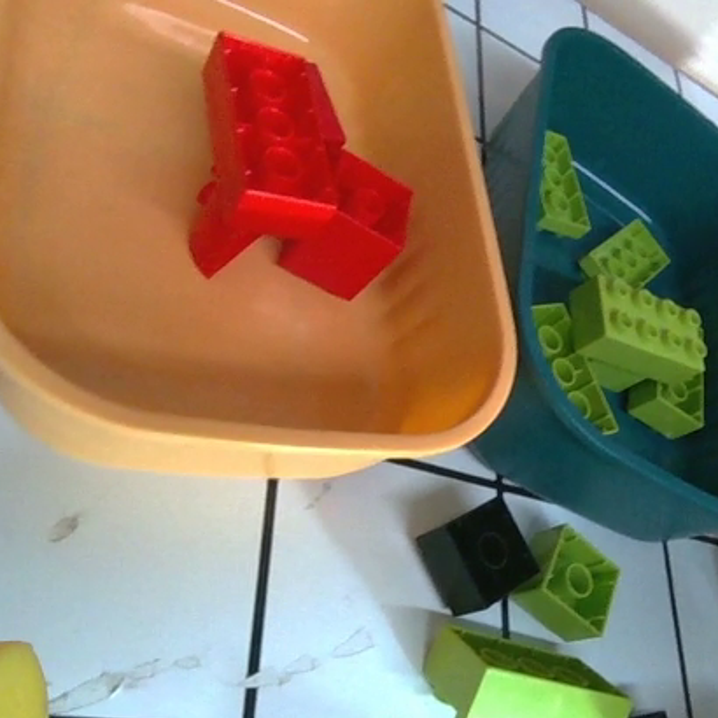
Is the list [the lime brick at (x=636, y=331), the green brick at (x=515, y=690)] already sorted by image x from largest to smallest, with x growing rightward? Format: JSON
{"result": "yes"}
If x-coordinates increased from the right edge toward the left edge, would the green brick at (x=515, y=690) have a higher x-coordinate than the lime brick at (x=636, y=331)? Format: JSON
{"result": "yes"}
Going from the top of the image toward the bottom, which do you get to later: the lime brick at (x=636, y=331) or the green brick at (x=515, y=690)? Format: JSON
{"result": "the green brick"}
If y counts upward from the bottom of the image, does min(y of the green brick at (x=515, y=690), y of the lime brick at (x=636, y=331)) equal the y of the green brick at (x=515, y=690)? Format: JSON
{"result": "yes"}
